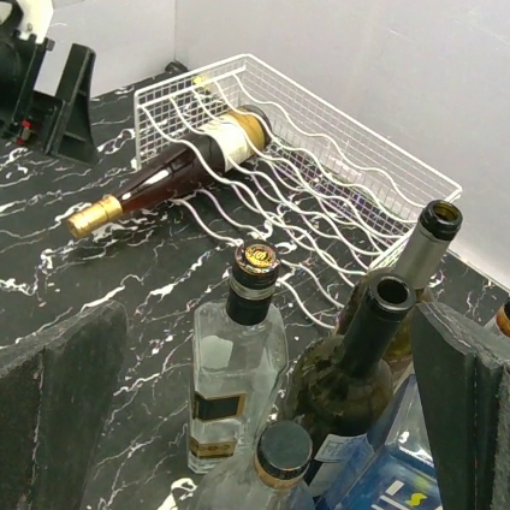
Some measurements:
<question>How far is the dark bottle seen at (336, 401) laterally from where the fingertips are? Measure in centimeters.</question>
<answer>3.6 right</answer>
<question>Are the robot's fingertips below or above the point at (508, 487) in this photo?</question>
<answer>above</answer>
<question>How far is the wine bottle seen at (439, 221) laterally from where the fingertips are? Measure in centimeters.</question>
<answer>10.8 right</answer>
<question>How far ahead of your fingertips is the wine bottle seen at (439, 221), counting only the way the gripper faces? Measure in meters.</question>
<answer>0.161</answer>
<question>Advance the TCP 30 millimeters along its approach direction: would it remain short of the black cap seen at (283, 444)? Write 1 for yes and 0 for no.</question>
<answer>0</answer>
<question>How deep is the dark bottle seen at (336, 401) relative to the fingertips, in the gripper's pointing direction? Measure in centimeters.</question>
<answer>6.7</answer>
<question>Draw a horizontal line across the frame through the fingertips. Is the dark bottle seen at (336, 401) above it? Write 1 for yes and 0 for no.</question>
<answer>0</answer>
